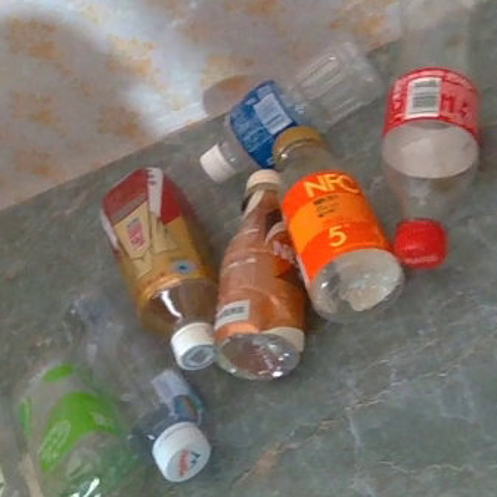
(1) I'd like the distance from the camera to the loose red cap at [419, 242].
Solution: Around 33.3 cm.
(2) Which side of the fingers is the orange-label bottle at [336, 227] on, and how far over?
Solution: About 4.3 cm right.
(3) What's the sideways correction so the jaws line up with the loose red cap at [419, 242]?
Solution: I'd say 8.9 cm right.
(4) Estimate the camera's range to the orange-label bottle at [336, 227].
Solution: Maybe 35.0 cm.
